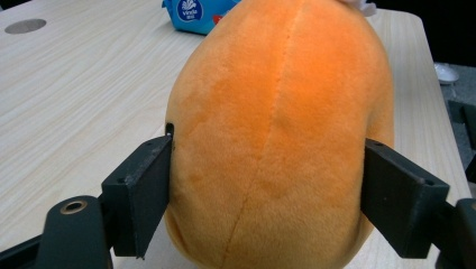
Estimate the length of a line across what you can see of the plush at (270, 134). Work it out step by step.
Physical span: about 8.6 cm
Edges: (174, 134), (393, 134)
Apparent span = 393 - 174 = 219 px
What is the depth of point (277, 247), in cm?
6.6
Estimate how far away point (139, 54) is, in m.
0.284
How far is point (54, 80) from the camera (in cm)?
25.0
